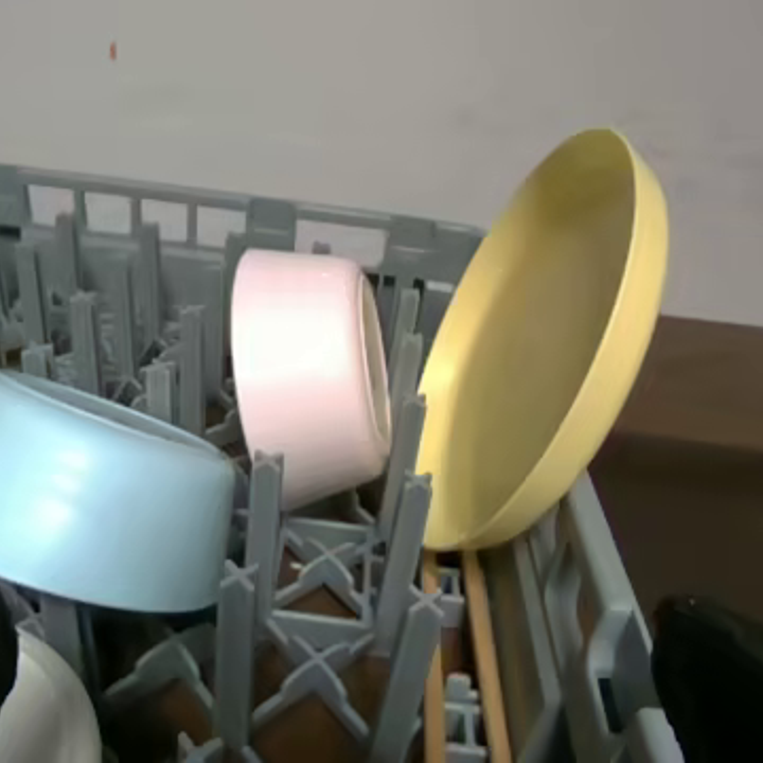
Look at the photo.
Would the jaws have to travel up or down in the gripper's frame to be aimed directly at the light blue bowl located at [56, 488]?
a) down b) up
a
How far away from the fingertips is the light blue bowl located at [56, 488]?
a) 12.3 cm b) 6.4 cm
a
